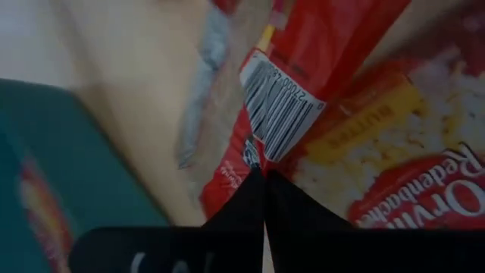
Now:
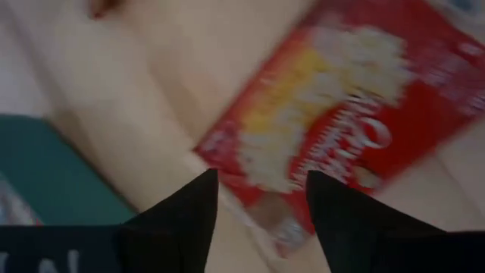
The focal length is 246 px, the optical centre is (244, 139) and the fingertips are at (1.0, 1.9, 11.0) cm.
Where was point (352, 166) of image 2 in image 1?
[426, 225]
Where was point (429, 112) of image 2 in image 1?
out of view
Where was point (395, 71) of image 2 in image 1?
out of view
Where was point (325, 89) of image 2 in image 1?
[417, 135]
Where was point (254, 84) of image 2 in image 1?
[332, 109]
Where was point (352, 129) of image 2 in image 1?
[439, 187]
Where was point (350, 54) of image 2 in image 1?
[462, 101]
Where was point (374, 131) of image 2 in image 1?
[467, 196]
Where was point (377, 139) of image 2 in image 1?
[467, 204]
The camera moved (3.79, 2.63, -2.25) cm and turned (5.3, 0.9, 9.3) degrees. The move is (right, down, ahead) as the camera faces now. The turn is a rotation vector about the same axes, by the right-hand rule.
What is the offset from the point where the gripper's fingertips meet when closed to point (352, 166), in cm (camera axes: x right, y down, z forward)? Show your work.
In image 1: (426, 225)
Lens distortion: small
With the camera's turn undone = (426, 225) rotated by (-5.3, -0.9, -9.3) degrees = (439, 219)
Shift in x = 439 - 352 = 87 px
Pixels from centre = 439 - 244 = 195 px
Depth = (focal length × move right - pixels from centre × move ahead) / shift = (246 × 3.79 - 195 × (-2.25)) / 87 = (932.34 - (-438.75)) / 87 = 1371.09 / 87 = 15.8 cm
Right of the camera = (x - centre x) × depth / focal length = (352 - 244) × 15.8 / 246 = 6.9 cm
Down from the camera = (y - centre y) × depth / focal length = (166 - 139) × 15.8 / 246 = 1.7 cm
From the fingertips = (right, down, depth) - fingertips = (6.9, 1.7, 15.8) - (1.0, 1.9, 11.0) = (5.9, -0.2, 4.8) cm
Between the fingers? no
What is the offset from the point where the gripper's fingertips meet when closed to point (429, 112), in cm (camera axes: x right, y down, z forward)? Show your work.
In image 1: out of view, so can't triangulate
Depth by eye ≈ 13.2 cm
Right of the camera ≈ 10.1 cm
Down from the camera ≈ -1.4 cm
From the fingertips = (right, down, depth) - fingertips = (10.1, -1.4, 13.2) - (1.0, 1.9, 11.0) = (9.1, -3.3, 2.2) cm
Between the fingers? no
